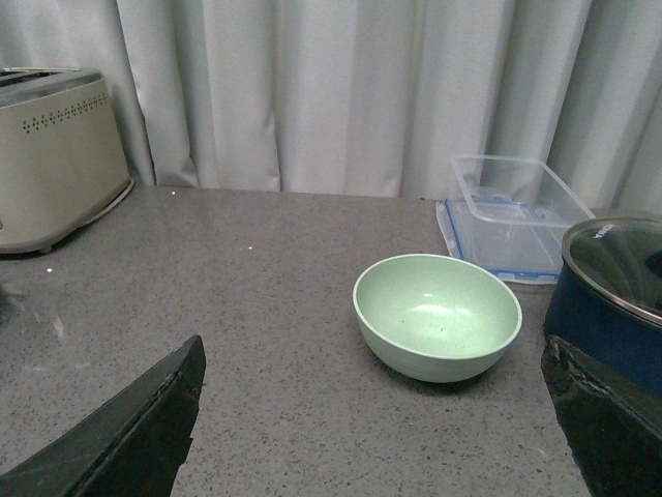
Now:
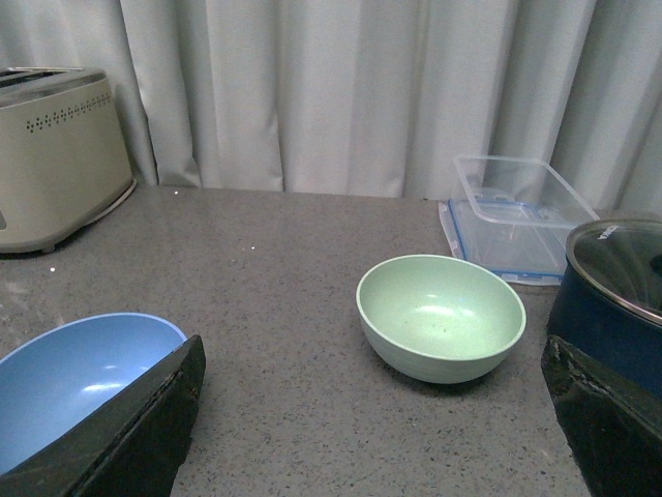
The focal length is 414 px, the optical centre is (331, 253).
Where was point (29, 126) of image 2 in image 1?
[25, 127]
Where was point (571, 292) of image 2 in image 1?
[567, 291]
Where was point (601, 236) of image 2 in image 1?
[597, 235]
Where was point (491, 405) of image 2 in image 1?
[488, 404]
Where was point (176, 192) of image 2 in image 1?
[173, 192]
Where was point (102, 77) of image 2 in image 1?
[99, 77]
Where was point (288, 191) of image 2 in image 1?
[285, 190]
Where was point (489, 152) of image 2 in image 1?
[486, 152]
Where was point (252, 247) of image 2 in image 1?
[250, 247]
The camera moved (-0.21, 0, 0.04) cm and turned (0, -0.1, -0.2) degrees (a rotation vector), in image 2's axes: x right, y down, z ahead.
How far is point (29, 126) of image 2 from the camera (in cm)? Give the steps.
Match in image 1: (25, 127)
Lens distortion: small
Without the rotation = (25, 127) rotated by (0, 0.1, 0.2) degrees = (27, 126)
Disparity in x = 27 - 29 = -2 px, too small to triangulate
Estimated depth ≈ 45.8 cm
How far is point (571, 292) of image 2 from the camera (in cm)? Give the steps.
Match in image 1: (567, 291)
Lens distortion: small
Without the rotation = (567, 291) rotated by (0, 0.1, 0.2) degrees = (568, 292)
Disparity in x = 568 - 571 = -3 px, too small to triangulate
Estimated depth ≈ 34.0 cm
